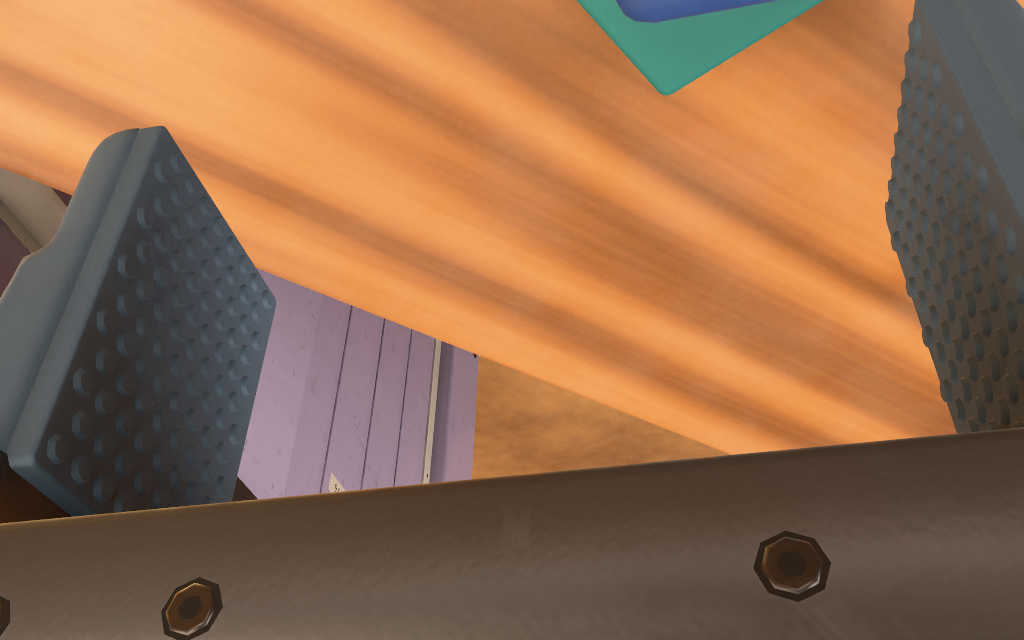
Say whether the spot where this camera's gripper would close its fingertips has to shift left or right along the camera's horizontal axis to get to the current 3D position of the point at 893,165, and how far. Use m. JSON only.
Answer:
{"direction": "right", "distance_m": 0.047}

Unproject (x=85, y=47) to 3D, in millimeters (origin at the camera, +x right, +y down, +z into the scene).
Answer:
(-122, -78, 264)

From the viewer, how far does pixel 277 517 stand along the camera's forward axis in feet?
0.237

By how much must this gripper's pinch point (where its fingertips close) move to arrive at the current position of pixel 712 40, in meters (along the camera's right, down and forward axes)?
(0.047, -0.051, 0.108)

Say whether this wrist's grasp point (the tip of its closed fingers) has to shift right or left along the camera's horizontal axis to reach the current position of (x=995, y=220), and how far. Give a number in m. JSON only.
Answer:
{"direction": "right", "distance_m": 0.043}

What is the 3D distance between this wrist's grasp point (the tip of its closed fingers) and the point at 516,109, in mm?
155

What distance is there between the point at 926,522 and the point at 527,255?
271 millimetres

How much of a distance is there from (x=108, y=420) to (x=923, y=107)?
0.100m

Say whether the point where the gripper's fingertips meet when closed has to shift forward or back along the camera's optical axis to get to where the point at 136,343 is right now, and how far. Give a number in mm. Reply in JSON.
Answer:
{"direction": "back", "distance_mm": 19}

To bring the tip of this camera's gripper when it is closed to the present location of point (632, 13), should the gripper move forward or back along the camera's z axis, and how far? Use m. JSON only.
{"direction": "forward", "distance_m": 0.061}

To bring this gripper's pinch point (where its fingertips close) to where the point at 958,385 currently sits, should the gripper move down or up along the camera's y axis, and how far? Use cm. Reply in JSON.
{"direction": "down", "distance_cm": 2.8}

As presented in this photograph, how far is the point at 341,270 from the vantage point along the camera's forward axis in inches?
13.26

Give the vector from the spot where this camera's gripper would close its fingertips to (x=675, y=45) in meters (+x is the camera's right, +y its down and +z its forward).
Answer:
(0.038, -0.050, 0.109)

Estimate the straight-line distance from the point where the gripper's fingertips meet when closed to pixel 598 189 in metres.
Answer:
0.176

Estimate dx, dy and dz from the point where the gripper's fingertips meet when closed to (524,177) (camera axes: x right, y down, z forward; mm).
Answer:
(0, -25, 170)

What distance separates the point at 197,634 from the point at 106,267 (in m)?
0.055

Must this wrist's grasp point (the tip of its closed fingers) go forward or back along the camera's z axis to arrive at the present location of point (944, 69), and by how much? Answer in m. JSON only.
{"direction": "back", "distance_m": 0.030}

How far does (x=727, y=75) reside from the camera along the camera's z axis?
10.51 inches

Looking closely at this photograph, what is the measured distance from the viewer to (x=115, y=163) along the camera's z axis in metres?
0.119

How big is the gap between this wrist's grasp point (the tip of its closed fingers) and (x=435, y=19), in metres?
0.142
